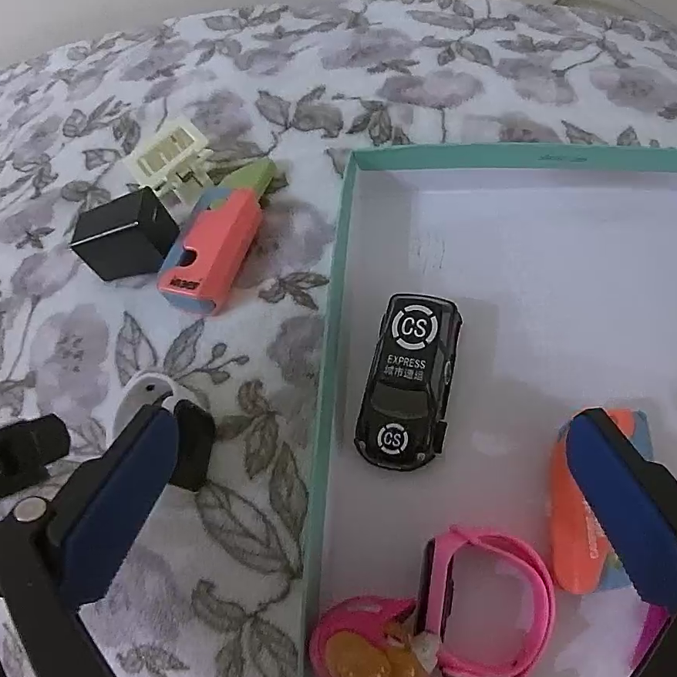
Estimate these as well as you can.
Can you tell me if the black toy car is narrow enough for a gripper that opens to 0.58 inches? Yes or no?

No

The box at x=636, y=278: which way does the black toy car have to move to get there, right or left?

right

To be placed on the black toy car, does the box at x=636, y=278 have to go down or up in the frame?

down

